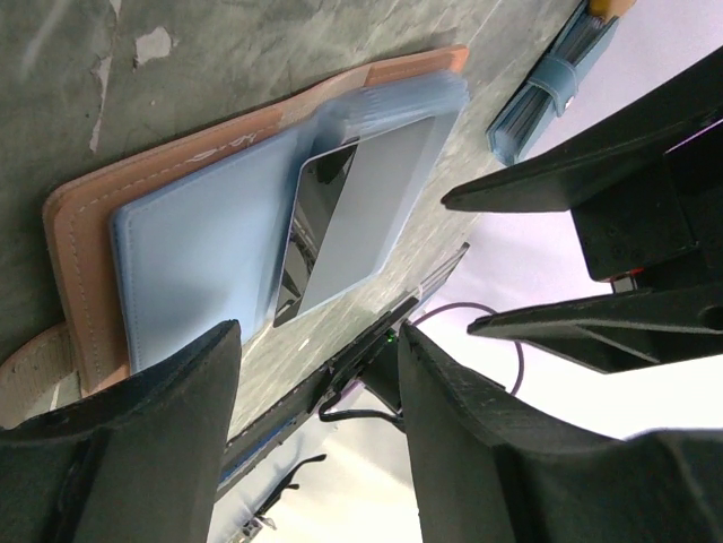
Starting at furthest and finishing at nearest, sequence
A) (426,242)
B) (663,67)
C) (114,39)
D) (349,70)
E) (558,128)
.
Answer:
(558,128)
(663,67)
(426,242)
(349,70)
(114,39)

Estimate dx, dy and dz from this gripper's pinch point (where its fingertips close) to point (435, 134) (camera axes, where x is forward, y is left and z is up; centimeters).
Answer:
(2.5, -3.9, 6.7)

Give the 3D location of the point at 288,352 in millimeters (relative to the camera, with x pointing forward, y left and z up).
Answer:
(292, 44, -49)

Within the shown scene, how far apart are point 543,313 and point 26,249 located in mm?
165

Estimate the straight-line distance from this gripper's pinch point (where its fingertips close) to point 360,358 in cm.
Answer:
35.1

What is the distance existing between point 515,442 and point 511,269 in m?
0.70

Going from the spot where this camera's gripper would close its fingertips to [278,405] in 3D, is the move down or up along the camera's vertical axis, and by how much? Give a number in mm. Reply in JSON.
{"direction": "down", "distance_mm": 84}

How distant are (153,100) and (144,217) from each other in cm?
2.3

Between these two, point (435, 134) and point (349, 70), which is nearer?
point (349, 70)

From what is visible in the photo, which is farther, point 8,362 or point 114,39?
point 8,362

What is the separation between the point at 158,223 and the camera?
0.10 meters

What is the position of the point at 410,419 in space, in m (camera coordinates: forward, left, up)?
(0.119, -0.012, -0.036)

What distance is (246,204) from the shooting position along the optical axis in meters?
0.12

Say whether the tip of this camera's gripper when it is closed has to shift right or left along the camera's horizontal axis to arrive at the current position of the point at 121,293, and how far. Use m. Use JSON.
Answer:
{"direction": "left", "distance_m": 0.040}

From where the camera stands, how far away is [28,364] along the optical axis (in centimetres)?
10.6

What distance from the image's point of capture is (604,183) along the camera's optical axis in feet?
0.73

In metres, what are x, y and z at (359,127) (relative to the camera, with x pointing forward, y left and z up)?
(0.135, 0.001, 0.040)

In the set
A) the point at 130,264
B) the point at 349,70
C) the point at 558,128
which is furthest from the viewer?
the point at 558,128

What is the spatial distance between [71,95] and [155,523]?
0.234 ft

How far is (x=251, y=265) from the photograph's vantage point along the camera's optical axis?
0.485 feet

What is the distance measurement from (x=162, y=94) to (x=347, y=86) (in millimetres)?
65

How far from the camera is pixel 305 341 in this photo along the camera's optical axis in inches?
12.20

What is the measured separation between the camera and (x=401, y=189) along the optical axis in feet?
0.61

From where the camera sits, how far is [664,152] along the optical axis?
0.20m

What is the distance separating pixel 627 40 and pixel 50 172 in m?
0.66

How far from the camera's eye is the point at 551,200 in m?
0.23

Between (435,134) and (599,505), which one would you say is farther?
(435,134)
